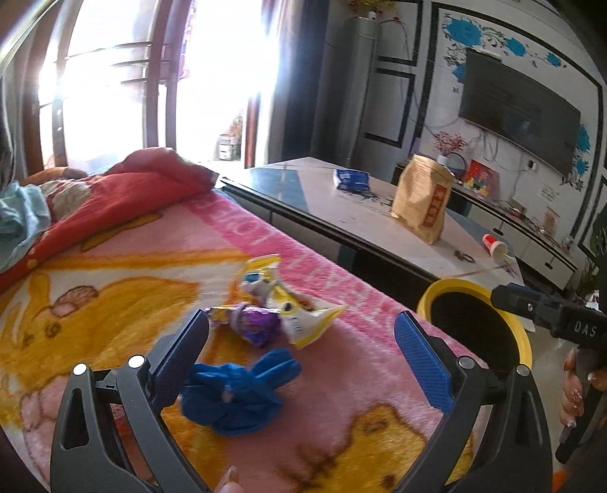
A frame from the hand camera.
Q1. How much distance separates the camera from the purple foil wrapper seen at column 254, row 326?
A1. 18.4 centimetres

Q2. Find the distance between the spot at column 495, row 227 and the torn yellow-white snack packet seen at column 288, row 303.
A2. 196.5 centimetres

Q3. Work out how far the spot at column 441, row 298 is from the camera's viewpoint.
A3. 38.9 centimetres

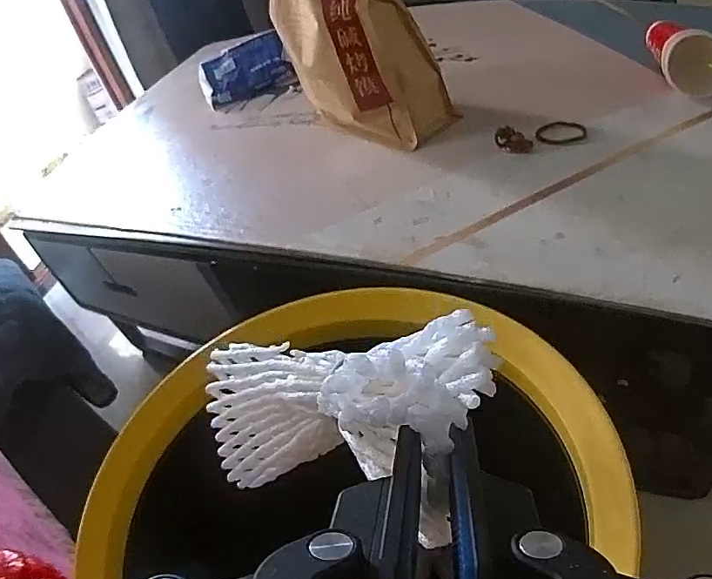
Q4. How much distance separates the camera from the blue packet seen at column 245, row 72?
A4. 84.8 centimetres

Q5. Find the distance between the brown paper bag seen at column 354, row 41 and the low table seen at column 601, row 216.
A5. 28.7 centimetres

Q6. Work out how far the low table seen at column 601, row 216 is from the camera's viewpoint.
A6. 40.1 centimetres

